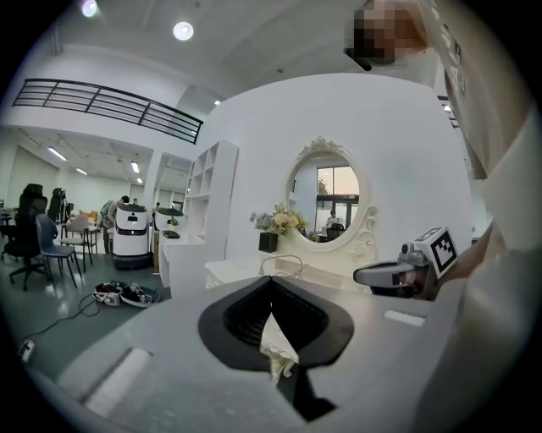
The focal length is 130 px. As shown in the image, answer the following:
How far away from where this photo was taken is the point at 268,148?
1.141 metres

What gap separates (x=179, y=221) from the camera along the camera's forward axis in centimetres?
192.0

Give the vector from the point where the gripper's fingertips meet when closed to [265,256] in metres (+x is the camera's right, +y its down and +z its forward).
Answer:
(-0.046, 0.225, 0.693)

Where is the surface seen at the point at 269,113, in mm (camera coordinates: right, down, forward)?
(-18, -1128, 1210)

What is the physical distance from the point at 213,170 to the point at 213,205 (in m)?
0.380

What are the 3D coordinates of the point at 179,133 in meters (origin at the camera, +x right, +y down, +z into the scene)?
(-2.454, -2.183, 2.647)

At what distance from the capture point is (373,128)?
0.584 metres

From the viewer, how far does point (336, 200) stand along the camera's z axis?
0.744m

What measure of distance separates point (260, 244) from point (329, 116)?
1081mm

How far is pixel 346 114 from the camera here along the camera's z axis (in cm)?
69.1

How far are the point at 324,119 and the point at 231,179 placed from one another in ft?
3.714

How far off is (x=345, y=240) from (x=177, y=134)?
418.2 centimetres

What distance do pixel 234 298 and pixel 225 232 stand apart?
144.4cm

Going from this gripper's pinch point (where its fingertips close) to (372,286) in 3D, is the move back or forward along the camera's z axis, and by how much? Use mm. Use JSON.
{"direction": "forward", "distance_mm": 63}

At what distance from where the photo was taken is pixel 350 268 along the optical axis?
1.953ft

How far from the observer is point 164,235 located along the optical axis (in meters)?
1.190

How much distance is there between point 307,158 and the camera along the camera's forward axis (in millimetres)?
834

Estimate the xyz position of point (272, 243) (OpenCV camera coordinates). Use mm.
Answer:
(6, 193, 830)

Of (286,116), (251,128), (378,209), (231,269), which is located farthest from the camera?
(251,128)

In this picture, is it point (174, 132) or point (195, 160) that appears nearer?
point (195, 160)

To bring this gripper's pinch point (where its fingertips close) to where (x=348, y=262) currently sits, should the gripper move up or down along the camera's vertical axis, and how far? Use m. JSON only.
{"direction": "down", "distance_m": 0.212}

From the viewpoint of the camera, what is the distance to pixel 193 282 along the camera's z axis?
44.29 inches

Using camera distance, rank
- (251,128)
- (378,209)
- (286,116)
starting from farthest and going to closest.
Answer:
(251,128)
(286,116)
(378,209)

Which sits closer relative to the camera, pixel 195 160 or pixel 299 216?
pixel 299 216

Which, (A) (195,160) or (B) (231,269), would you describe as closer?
(B) (231,269)

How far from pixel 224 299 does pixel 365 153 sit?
90.8cm

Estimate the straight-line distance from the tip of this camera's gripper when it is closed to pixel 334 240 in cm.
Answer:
67.2
